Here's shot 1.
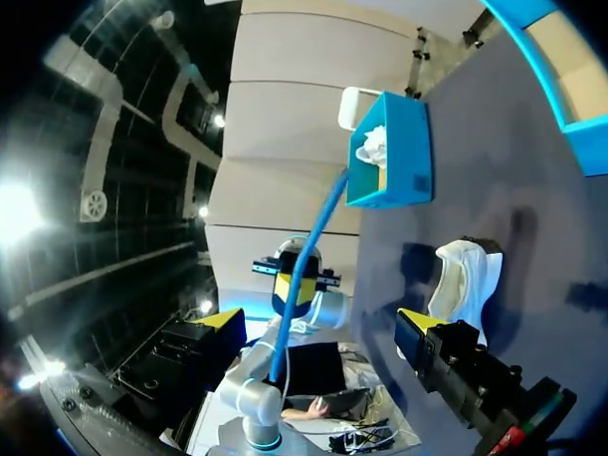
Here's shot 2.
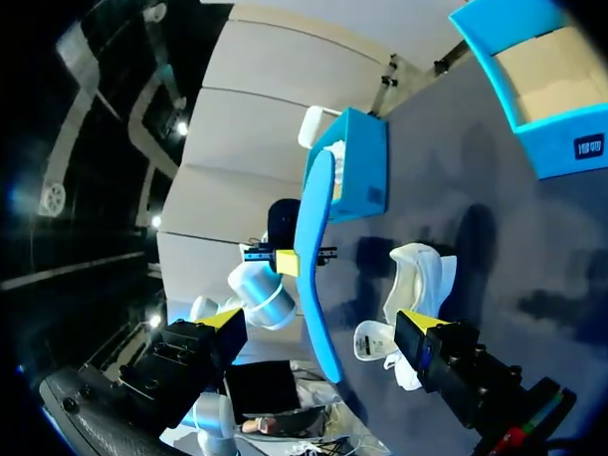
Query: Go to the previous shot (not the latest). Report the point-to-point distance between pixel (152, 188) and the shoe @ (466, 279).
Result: roughly 526.1 cm
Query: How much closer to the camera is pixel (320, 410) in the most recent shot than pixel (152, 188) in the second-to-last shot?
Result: 195.7 cm
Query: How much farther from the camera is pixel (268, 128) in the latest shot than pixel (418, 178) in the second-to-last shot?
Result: 141.9 cm
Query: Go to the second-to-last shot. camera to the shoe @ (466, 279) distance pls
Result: roughly 24.0 cm
